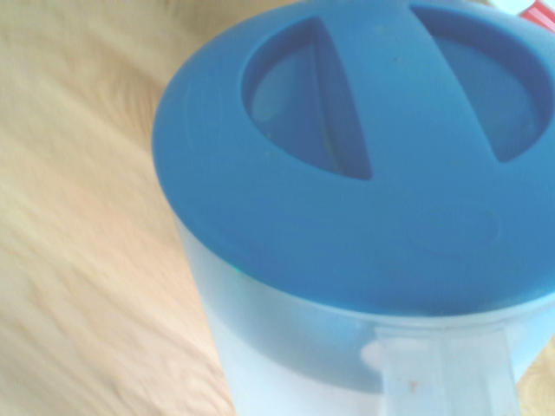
The surface at (99, 21) and the surface at (3, 185) sit about 15.1 cm from each other.
The distance between the lens and the surface at (99, 21) is 43.1 cm.
Measured in 3D, the distance from the surface at (200, 361) to the surface at (92, 42) is 27.0 cm.
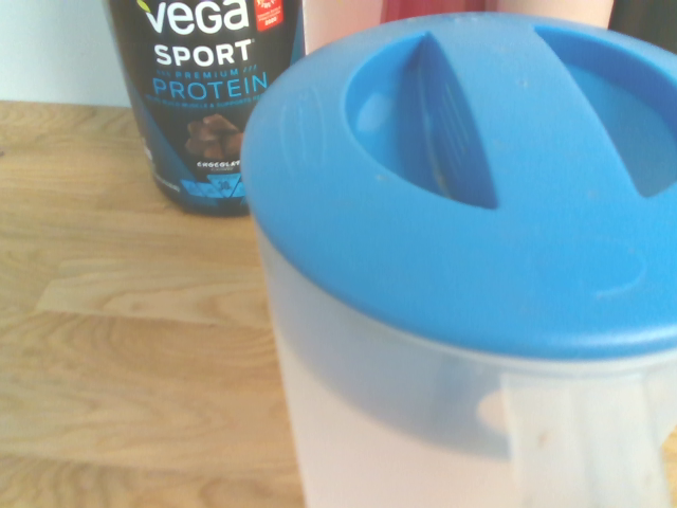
The surface at (208, 307) and the surface at (203, 261) sit about 4.1 cm from each other.
The distance between the lens and the surface at (96, 325) is 40.5 cm.
Measured in 3D, the distance from the surface at (87, 54) to the surface at (116, 431) is 33.7 cm.
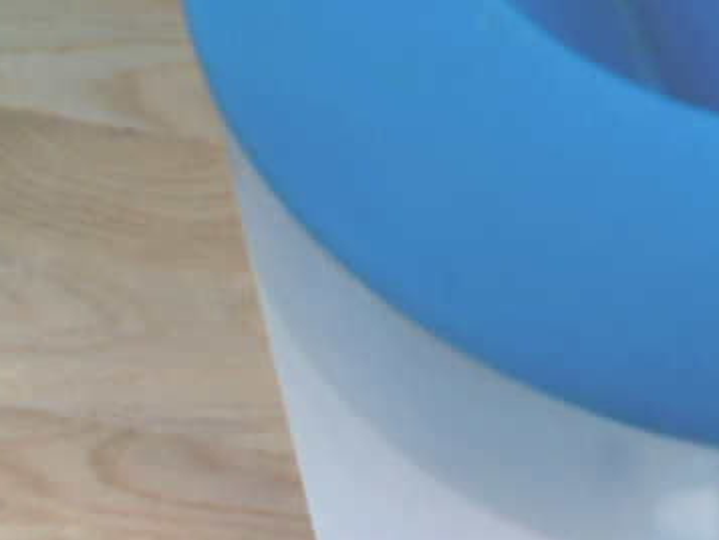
The surface at (47, 520) and the surface at (133, 476) sit about 2.5 cm from each other.
The distance between the lens and the surface at (133, 476) is 33.9 cm.
Measured in 3D, the distance from the surface at (77, 403) to the surface at (146, 442) is 2.3 cm.
